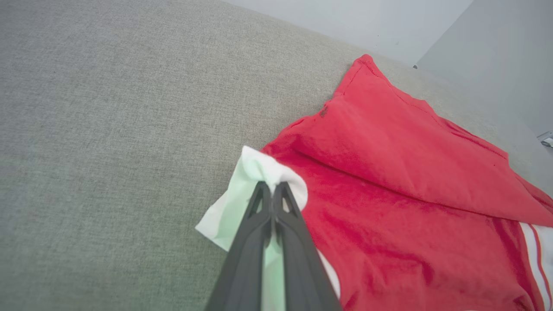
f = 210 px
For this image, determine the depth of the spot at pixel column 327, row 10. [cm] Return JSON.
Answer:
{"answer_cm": 50.4}
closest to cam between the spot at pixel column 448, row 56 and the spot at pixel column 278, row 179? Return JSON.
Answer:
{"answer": "spot at pixel column 278, row 179"}
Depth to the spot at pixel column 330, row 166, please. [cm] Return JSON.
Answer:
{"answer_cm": 17.8}
